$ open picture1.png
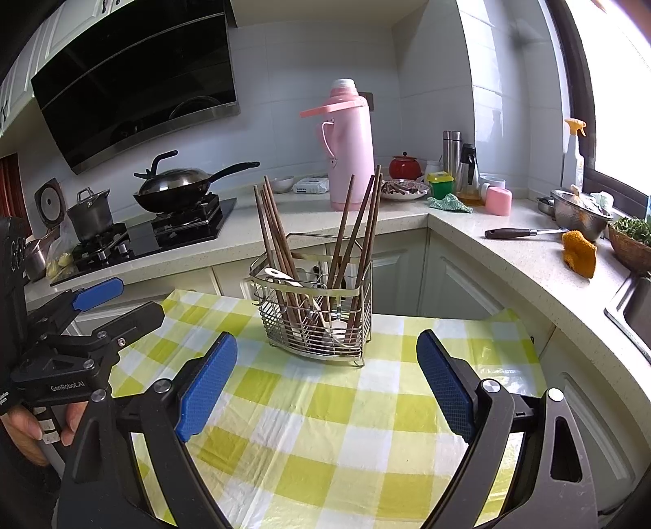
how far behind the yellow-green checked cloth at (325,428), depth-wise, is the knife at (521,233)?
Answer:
16.4 cm
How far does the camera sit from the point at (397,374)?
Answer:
33.0 cm
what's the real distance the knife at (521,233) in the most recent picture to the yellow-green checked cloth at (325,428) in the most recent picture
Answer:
54.1 cm
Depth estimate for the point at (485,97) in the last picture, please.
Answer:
55.7 cm
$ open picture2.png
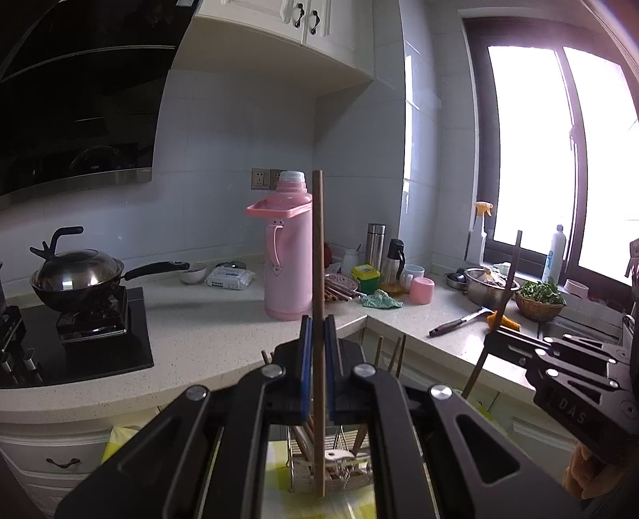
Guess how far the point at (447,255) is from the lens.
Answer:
103.4 cm
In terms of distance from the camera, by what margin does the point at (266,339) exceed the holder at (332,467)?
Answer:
32.5 cm
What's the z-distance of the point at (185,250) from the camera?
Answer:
87.0 cm
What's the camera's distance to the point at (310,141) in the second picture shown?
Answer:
110.7 cm
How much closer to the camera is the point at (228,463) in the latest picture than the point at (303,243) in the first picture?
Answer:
54.5 cm
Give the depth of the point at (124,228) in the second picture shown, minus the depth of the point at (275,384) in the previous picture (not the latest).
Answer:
35.1 cm
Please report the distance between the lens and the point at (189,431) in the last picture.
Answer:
4.9 cm
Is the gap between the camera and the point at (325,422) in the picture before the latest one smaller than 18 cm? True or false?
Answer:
false
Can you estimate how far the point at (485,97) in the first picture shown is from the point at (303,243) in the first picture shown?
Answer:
76.7 cm
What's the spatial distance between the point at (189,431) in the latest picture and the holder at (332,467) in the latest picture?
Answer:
26.2 cm
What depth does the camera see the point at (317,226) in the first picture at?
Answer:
59.8 cm
